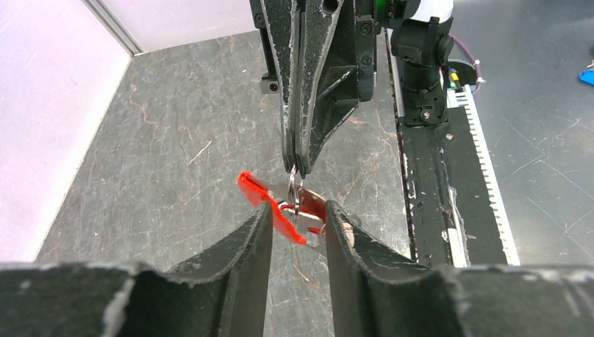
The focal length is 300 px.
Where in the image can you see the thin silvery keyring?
[294,198]

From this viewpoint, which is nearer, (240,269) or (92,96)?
(240,269)

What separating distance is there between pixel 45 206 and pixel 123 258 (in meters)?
0.26

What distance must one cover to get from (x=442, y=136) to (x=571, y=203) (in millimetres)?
193

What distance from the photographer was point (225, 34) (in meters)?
0.85

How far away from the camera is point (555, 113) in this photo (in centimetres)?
47.7

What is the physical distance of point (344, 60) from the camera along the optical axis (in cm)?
17.9

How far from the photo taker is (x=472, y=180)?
0.46m

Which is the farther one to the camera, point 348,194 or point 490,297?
point 348,194

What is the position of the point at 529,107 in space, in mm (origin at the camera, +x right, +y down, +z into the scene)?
(375, -103, 493)

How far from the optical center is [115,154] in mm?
682

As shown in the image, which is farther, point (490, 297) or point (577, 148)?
point (577, 148)

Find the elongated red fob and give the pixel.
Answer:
[256,191]

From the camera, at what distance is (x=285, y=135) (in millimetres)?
140

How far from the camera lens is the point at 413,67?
0.51m

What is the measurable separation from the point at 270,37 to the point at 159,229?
1.643ft

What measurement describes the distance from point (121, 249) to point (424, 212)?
530 mm

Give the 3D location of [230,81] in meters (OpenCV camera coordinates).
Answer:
(-0.167, -0.208, 0.711)

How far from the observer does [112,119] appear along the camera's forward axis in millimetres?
749
